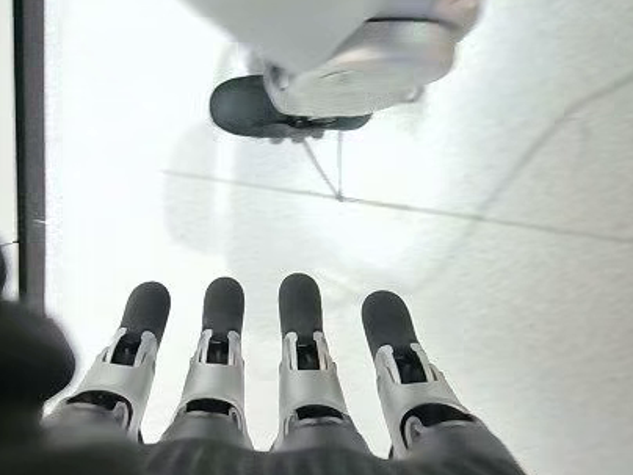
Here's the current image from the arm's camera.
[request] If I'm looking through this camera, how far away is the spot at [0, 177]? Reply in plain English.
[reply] The spot at [0, 177] has a depth from the camera of 0.439 meters.
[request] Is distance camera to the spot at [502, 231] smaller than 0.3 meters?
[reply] No.
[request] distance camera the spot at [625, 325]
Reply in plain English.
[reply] Relative to the camera, the spot at [625, 325] sits at a depth of 0.586 meters.
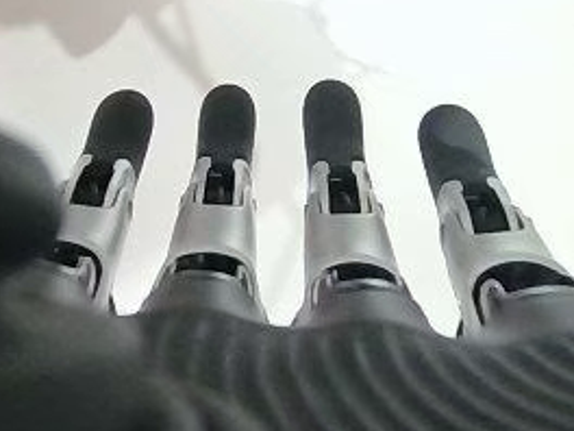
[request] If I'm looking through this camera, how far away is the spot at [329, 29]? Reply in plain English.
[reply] The spot at [329, 29] has a depth from the camera of 0.600 meters.
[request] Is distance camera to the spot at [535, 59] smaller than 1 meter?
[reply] Yes.
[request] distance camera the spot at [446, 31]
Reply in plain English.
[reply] Relative to the camera, the spot at [446, 31] sits at a depth of 0.598 meters.
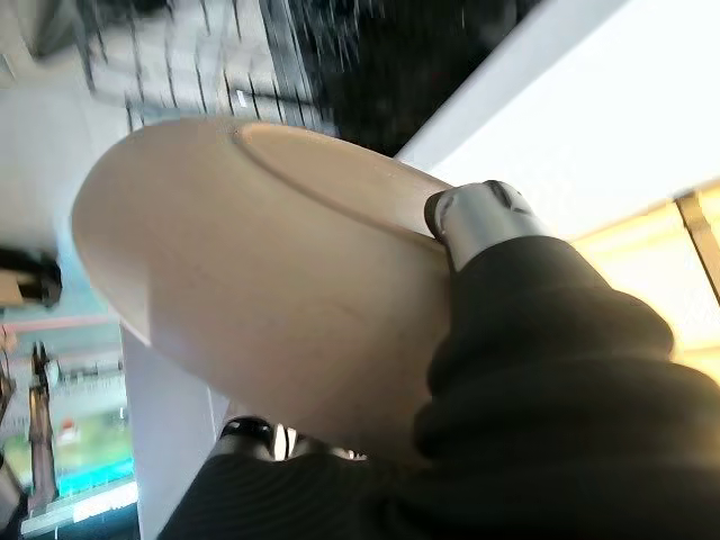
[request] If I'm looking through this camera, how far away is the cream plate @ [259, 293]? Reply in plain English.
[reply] The cream plate @ [259, 293] has a depth from the camera of 0.081 meters.
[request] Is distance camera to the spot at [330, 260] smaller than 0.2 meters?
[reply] Yes.
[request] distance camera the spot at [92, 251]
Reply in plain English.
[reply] Relative to the camera, the spot at [92, 251] sits at a depth of 0.091 meters.
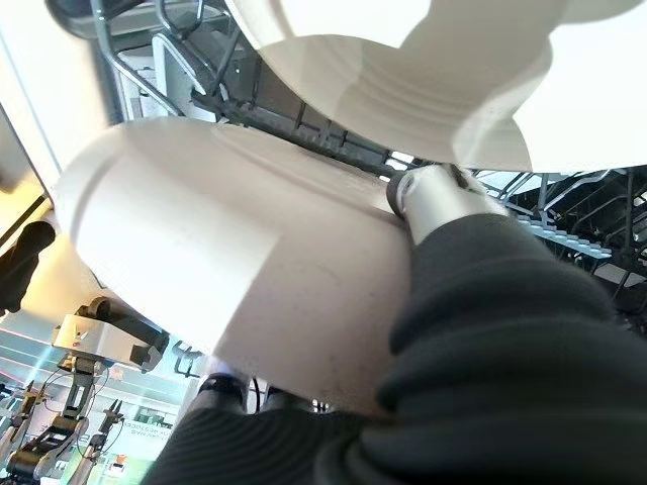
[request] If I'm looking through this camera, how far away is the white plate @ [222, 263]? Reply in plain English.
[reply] The white plate @ [222, 263] has a depth from the camera of 0.080 meters.
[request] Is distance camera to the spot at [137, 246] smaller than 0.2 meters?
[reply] Yes.
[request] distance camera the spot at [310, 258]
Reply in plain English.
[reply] Relative to the camera, the spot at [310, 258] sits at a depth of 0.078 meters.
